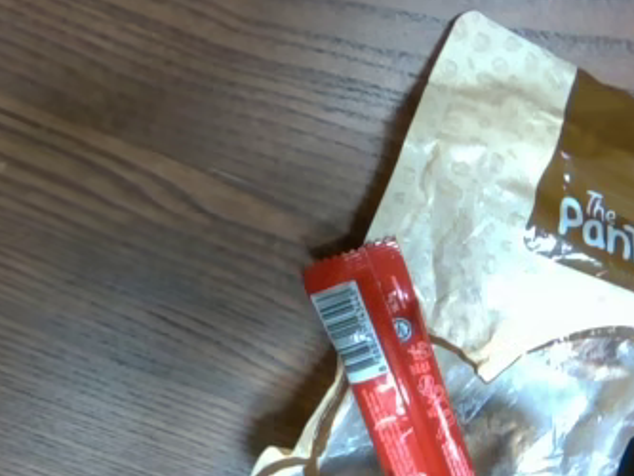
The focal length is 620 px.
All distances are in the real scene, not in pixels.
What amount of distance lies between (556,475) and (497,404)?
0.031 metres

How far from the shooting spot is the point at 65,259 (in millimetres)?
213

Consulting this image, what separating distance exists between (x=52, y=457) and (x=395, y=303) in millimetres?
148

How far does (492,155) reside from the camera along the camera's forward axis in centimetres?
19.8

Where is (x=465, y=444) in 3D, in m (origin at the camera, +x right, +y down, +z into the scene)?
(0.048, 0.068, 0.204)

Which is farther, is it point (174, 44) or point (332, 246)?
point (332, 246)

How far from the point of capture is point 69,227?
0.690 ft

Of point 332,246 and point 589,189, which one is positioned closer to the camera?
point 589,189

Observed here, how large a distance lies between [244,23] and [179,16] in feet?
0.068

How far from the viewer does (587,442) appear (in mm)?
210

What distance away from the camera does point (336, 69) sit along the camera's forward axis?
0.202 metres

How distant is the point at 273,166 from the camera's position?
20.9 centimetres

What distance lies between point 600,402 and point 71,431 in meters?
0.191

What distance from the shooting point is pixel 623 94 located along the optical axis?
0.209 metres

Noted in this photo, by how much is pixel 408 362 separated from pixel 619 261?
0.073 m

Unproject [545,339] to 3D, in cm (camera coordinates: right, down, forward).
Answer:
(7.4, 3.3, 20.6)

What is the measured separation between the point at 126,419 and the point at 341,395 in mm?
83

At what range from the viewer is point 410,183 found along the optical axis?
0.662ft

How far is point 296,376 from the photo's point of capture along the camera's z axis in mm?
230

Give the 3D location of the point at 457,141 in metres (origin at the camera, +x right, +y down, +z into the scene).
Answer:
(0.044, -0.030, 0.200)
